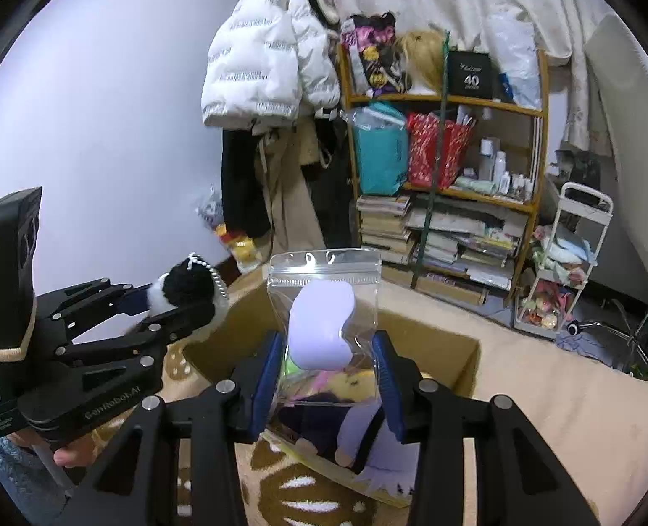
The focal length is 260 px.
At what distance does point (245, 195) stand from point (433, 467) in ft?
3.224

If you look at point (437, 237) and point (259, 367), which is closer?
point (259, 367)

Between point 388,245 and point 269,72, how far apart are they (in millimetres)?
762

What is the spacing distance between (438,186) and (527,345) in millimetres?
636

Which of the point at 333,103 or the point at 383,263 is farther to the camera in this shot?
the point at 383,263

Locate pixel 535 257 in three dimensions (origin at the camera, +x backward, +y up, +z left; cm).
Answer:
(-60.2, 2.3, -64.9)

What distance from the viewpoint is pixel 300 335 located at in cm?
10.4

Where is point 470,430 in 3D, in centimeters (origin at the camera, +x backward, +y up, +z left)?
(-6.1, -5.4, -4.7)

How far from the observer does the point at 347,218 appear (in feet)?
3.559

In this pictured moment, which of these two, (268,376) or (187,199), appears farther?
(187,199)

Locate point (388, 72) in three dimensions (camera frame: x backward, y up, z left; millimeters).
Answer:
(-692, 656, -219)

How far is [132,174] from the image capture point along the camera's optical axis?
0.782m

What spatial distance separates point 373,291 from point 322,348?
32 millimetres

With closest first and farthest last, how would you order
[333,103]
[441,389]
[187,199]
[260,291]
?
[441,389], [260,291], [333,103], [187,199]

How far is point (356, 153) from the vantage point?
2.836ft

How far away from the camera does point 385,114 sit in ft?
2.410

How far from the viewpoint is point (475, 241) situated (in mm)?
825

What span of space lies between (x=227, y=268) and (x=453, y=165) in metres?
1.130

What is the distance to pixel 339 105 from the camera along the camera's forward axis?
775 millimetres

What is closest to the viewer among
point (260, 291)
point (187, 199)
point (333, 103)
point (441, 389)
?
point (441, 389)

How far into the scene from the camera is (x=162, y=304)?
154 millimetres

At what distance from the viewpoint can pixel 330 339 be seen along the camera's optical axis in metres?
0.100

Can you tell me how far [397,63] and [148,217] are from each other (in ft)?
3.715
